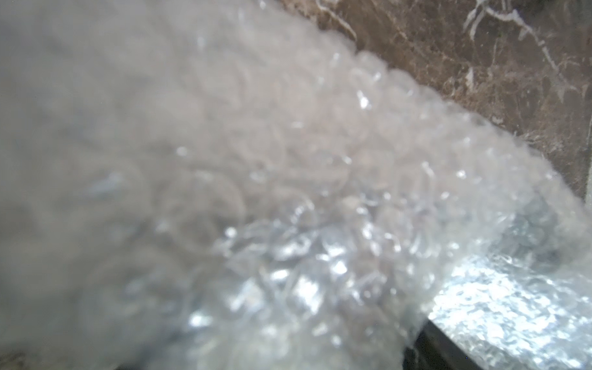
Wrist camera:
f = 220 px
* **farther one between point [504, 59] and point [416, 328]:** point [504, 59]
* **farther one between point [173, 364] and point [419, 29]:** point [419, 29]
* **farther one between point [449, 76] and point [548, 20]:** point [548, 20]
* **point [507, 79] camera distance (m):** 0.17
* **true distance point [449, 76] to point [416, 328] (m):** 0.15
